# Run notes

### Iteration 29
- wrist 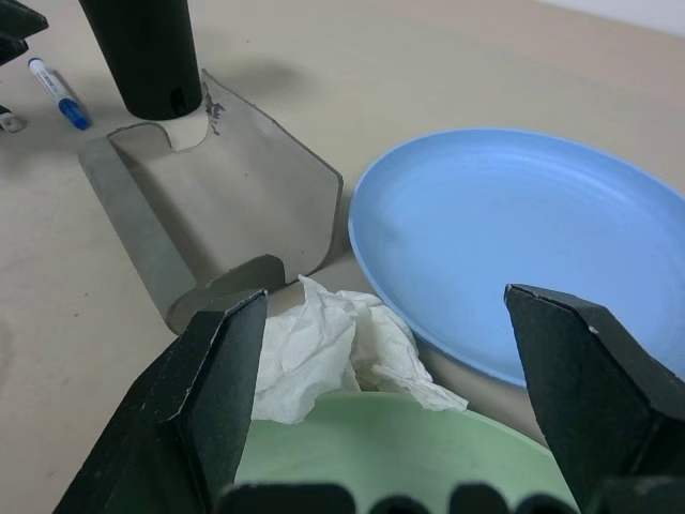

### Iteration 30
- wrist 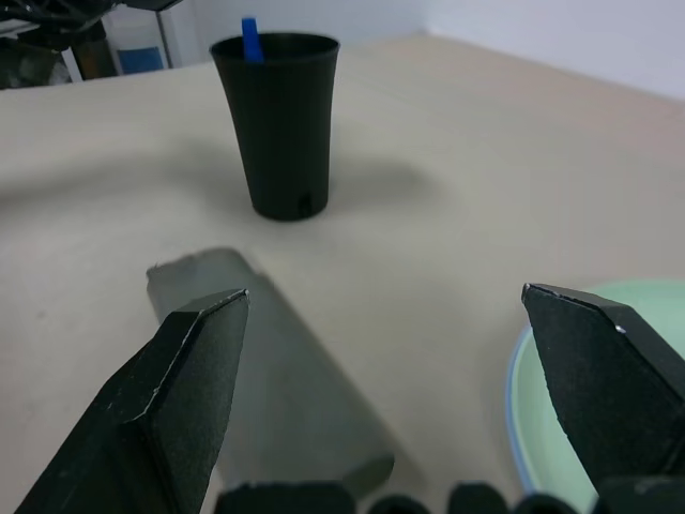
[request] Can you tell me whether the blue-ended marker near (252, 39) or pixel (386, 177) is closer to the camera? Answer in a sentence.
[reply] It's the blue-ended marker near (252, 39).
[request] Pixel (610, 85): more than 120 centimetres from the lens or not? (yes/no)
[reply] no
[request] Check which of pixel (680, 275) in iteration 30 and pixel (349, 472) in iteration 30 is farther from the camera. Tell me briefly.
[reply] Pixel (680, 275) in iteration 30.
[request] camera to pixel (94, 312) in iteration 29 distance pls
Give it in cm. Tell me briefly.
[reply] Maybe 19.7 centimetres.
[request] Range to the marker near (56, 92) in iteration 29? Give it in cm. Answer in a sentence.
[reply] I'd say 32.0 centimetres.
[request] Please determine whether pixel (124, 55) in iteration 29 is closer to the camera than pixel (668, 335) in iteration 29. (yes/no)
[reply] no
